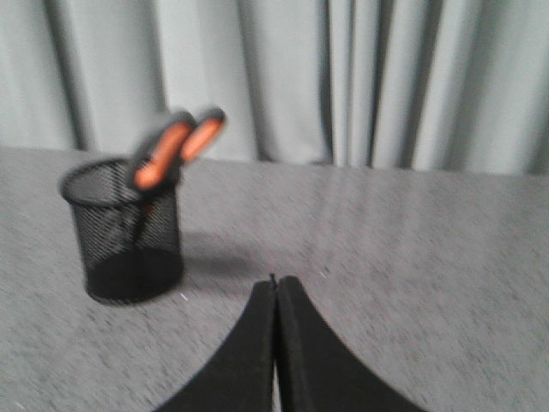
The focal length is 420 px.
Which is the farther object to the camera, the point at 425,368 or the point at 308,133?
the point at 308,133

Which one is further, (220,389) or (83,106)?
(83,106)

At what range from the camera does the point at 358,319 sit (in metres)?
0.319

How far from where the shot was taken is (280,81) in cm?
58.9

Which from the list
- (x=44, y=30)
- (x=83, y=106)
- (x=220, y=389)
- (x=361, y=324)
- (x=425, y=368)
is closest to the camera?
(x=220, y=389)

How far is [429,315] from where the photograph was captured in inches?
12.75

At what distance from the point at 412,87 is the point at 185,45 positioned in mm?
303

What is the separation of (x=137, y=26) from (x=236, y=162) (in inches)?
8.94

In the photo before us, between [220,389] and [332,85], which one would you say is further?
[332,85]

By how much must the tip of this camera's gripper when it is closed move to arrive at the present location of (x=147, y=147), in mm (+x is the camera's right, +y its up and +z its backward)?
(-77, 61, -129)

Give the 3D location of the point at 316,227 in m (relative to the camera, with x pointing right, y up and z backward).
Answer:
(0.041, -0.032, -0.440)

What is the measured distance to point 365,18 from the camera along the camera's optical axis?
0.511m

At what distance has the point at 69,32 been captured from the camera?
596 millimetres

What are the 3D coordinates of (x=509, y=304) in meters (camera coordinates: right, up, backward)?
(0.184, -0.085, -0.336)

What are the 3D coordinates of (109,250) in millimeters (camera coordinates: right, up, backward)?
(-123, -39, -310)

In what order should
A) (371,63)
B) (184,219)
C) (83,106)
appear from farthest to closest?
(83,106) → (371,63) → (184,219)

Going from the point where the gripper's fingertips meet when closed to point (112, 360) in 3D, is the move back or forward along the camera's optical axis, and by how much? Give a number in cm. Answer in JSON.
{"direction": "forward", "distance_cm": 16.6}

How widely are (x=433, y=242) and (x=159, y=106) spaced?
1.409 feet

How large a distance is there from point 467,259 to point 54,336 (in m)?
0.348

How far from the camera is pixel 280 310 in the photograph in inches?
3.69

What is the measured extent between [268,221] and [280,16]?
278 millimetres

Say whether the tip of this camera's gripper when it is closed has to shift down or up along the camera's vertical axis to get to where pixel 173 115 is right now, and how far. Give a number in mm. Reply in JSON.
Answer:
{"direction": "up", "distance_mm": 79}

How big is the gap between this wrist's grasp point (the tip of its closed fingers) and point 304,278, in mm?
250

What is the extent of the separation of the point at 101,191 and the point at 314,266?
0.194 m

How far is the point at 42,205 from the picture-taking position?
48.1 centimetres

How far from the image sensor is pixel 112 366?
0.279m

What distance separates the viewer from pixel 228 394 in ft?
0.212
